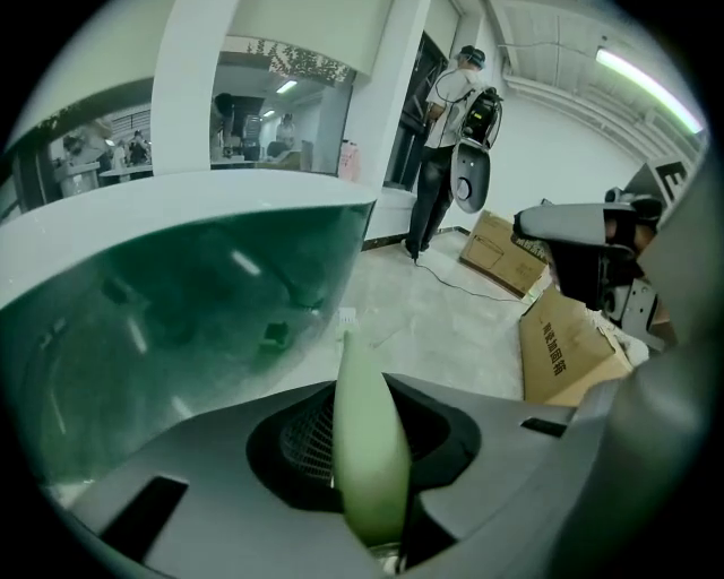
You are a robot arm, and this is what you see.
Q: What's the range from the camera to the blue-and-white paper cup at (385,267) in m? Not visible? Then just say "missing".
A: missing
